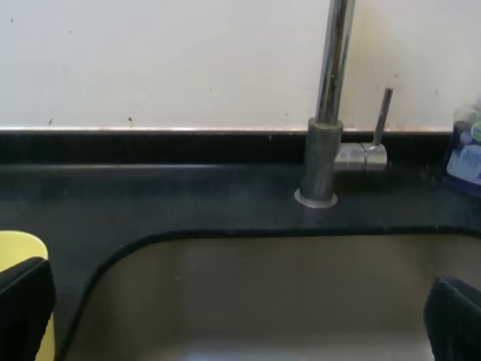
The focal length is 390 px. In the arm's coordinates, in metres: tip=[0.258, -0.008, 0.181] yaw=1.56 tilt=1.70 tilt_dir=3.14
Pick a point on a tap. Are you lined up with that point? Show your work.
Tap: at (335, 68)
Spot straight below the gripper: below the image
Gap right in the image ≈ 0.062 m
Gap up in the image ≈ 0.262 m
Image right, in the arm's axes = (cos(yaw), sin(yaw)) = (cos(1.56), sin(1.56)) = (0.011, 1.000)
Image up, in the arm's axes = (-sin(yaw), cos(yaw)) = (-1.000, 0.011)
Move = gap right * image right + gap up * image up = 0.062 * (0.011, 1.000) + 0.262 * (-1.000, 0.011) = (-0.261, 0.065) m
New position = tip + move = (0.258, -0.008) + (-0.261, 0.065) = (-0.003, 0.057) m
Length of the move = sqrt((-0.261)^2 + 0.065^2) = 0.269 m
Lined up (within 0.02 m)? 0.269 >= 0.02, so no
